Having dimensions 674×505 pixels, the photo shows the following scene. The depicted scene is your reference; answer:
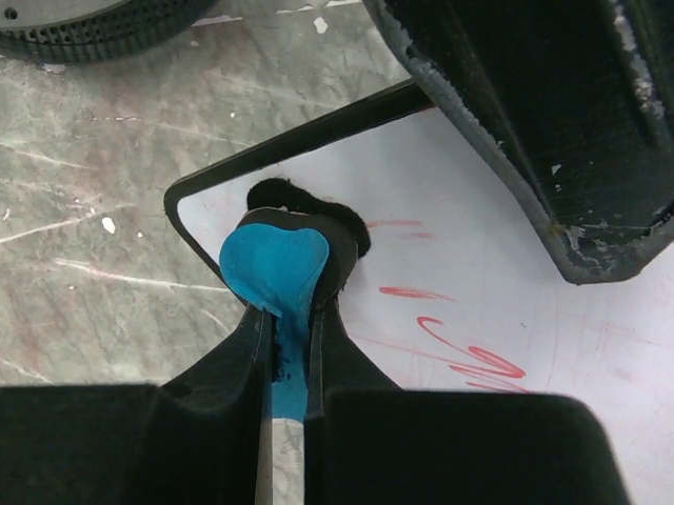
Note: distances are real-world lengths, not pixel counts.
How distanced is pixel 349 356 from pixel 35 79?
0.666 ft

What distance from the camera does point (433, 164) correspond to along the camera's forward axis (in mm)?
107

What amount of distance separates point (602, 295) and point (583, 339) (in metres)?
0.017

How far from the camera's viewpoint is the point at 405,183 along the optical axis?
0.114m

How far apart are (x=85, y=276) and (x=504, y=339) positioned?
0.197 meters

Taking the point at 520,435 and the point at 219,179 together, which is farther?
the point at 219,179

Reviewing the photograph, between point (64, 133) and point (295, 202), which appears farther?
point (64, 133)

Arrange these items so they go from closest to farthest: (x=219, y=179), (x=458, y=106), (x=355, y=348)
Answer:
(x=458, y=106), (x=355, y=348), (x=219, y=179)

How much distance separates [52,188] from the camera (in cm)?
21.3

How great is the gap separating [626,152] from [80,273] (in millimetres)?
232

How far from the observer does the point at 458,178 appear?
0.353 ft

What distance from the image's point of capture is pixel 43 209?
21.4 cm

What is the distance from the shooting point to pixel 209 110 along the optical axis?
0.717 feet

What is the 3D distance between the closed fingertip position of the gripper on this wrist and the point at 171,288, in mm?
113

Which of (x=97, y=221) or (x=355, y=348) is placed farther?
(x=97, y=221)

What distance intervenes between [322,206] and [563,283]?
66 millimetres

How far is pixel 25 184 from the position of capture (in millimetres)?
210

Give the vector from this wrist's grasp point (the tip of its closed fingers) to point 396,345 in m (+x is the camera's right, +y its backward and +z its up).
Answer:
(0.033, -0.008, -0.014)

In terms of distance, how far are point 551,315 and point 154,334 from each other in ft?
0.633

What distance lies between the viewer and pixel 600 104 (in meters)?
0.070

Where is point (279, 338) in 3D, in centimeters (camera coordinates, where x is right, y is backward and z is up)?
(-1.4, -11.1, -2.1)

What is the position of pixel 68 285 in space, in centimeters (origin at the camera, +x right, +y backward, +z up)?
(-13.5, -22.4, -1.7)

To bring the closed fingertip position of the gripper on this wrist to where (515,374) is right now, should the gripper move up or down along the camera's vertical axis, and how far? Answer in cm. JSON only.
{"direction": "down", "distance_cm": 2.0}

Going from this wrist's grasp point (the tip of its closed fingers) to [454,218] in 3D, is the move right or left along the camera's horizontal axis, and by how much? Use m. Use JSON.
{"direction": "right", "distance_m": 0.042}

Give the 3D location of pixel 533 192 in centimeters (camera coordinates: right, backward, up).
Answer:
(3.6, -8.5, 1.1)

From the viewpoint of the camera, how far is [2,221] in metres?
0.211

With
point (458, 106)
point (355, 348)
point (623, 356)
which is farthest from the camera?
point (623, 356)
